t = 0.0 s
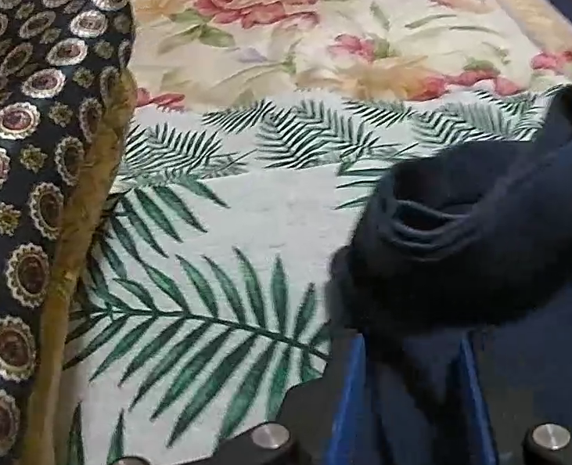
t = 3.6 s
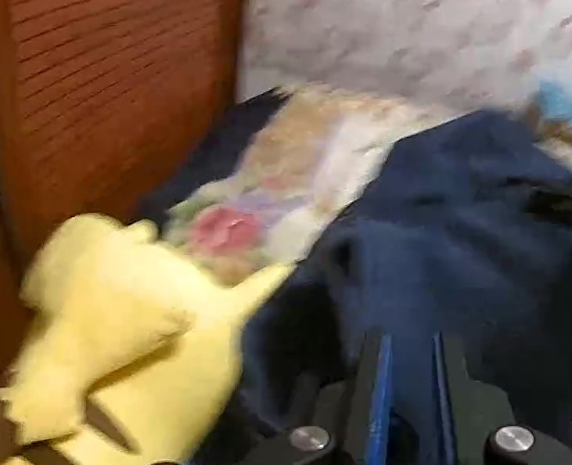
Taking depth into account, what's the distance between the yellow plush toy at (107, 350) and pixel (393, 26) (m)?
1.816 m
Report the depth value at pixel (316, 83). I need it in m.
2.032 m
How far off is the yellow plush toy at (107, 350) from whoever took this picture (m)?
0.342 m
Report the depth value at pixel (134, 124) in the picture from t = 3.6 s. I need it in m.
0.820 m
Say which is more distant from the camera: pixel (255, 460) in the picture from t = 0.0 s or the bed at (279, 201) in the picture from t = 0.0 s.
the bed at (279, 201) in the picture from t = 0.0 s
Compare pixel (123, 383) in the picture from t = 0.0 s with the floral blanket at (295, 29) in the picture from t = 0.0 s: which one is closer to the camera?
pixel (123, 383) in the picture from t = 0.0 s
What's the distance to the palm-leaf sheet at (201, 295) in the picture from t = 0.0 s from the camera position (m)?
0.180 m
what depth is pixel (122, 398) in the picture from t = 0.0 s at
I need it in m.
0.154 m
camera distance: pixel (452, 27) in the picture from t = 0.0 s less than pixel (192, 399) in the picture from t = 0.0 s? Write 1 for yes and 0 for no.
0
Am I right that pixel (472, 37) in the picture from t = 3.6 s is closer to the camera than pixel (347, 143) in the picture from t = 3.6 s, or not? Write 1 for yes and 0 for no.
0
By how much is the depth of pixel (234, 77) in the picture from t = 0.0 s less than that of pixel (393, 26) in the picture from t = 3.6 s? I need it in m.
1.066 m
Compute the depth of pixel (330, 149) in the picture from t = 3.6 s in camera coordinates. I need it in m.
1.028 m
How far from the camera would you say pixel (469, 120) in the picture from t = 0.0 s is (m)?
0.618 m
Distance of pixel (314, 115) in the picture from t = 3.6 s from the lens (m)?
1.151 m
